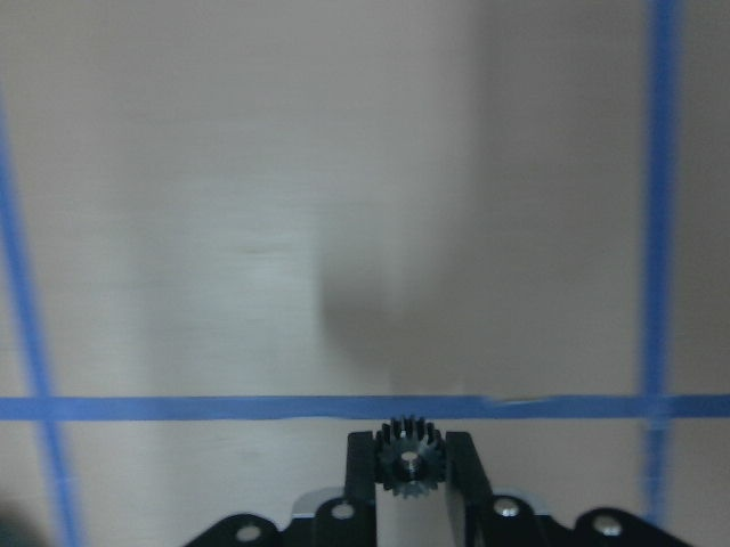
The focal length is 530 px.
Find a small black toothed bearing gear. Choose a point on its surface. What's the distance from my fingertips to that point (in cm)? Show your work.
Where the fingertips would meet: pixel (409, 465), depth ≈ 16.0 cm
Small black toothed bearing gear: pixel (408, 445), depth ≈ 14.8 cm
Forward = object depth - fingertip depth = 14.8 - 16.0 = -1.2 cm
Right of the fingertips ≈ -0.1 cm
Down from the fingertips ≈ -1.0 cm
Total distance = sqrt(forward^2 + right^2 + down^2) = sqrt((-1.2)^2 + (-0.1)^2 + (-1.0)^2) = 1.6 cm
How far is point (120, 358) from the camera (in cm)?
21.1
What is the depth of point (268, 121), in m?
0.19
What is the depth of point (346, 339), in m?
0.21
